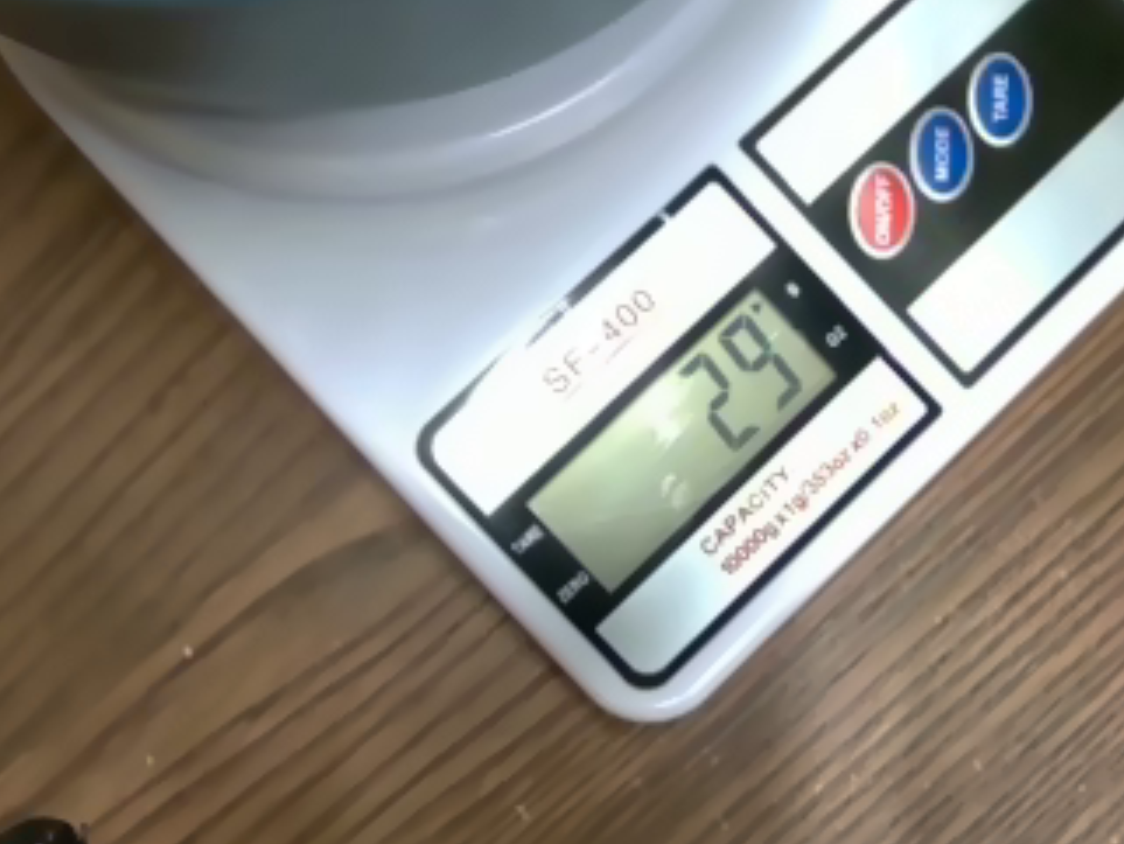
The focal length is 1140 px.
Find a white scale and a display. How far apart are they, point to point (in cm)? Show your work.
White scale: pixel (663, 285), depth: about 18.4 cm
Display: pixel (716, 407), depth: about 18.4 cm
Offset across the image: about 2.1 cm
Depth offset = 18.4 - 18.4 = 0.0 cm
Total distance = sqrt(offset across the image^2 + depth offset^2) = sqrt(2.1^2 + 0.0^2) = 2.1 cm
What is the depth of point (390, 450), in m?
0.18
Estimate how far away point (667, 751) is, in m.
0.19
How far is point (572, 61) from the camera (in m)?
0.17
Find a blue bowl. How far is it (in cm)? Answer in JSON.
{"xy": [390, 26], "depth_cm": 12.2}
